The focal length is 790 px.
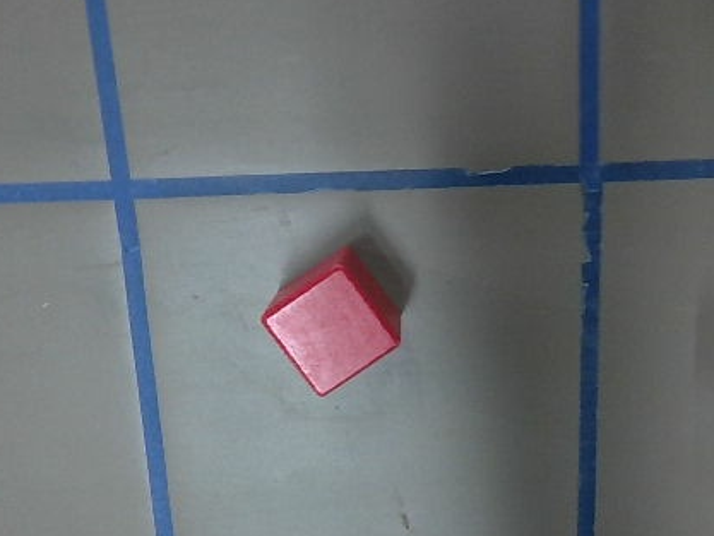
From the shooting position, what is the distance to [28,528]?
0.458 meters

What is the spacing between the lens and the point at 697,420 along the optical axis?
426mm

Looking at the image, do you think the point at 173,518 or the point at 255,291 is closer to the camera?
the point at 255,291

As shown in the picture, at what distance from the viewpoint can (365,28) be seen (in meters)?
0.393

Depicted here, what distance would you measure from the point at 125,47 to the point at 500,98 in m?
0.186

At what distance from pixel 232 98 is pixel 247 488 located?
0.214 meters

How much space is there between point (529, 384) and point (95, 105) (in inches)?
10.54

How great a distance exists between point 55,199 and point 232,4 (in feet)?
0.440

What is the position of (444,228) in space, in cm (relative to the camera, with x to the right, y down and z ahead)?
(4.5, -2.0, 41.2)

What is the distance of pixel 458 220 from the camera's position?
41.0 centimetres

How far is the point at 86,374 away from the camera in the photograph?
1.434 ft

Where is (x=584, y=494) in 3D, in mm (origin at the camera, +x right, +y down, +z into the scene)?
(129, 128, 439)

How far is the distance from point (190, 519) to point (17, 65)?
25.9cm

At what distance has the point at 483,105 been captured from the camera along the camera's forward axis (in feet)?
1.305

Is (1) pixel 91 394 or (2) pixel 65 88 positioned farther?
(1) pixel 91 394

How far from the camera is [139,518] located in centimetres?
45.4

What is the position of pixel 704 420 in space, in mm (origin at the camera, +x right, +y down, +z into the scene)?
(191, 84, 426)

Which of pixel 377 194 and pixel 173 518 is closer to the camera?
pixel 377 194

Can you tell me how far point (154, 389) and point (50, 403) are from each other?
0.192ft

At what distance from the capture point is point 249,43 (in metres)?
0.397

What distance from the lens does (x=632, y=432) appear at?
429mm
